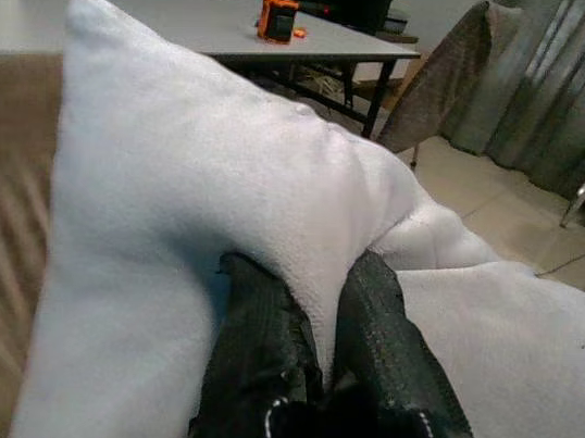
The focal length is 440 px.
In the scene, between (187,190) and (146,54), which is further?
(146,54)

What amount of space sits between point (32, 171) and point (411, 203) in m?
0.458

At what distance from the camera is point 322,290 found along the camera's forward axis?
0.071 metres

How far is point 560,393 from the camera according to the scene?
0.092 metres

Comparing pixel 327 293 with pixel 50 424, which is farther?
pixel 50 424

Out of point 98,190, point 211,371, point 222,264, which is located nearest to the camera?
point 211,371

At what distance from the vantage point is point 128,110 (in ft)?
0.385

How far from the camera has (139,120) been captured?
11.3 cm

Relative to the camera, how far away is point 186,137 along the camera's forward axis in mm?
103

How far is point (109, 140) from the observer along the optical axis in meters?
0.113

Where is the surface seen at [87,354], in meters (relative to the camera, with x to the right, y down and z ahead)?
(-0.049, 0.033, 0.104)

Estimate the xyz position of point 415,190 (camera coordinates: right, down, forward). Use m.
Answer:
(0.034, -0.008, 0.124)

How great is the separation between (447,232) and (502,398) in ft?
0.143

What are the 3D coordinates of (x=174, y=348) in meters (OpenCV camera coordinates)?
(-0.026, 0.029, 0.097)

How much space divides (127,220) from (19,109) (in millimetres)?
454

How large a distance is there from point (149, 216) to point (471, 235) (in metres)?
0.089

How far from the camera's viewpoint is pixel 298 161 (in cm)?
8.8

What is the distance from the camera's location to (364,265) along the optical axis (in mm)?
78

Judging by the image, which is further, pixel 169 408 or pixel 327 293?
pixel 169 408

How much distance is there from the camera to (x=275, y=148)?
93 mm

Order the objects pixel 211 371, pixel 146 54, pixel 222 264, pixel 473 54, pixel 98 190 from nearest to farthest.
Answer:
pixel 211 371 → pixel 222 264 → pixel 98 190 → pixel 146 54 → pixel 473 54

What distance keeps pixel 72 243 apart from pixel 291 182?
64 millimetres

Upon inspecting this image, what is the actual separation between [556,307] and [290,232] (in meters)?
0.074
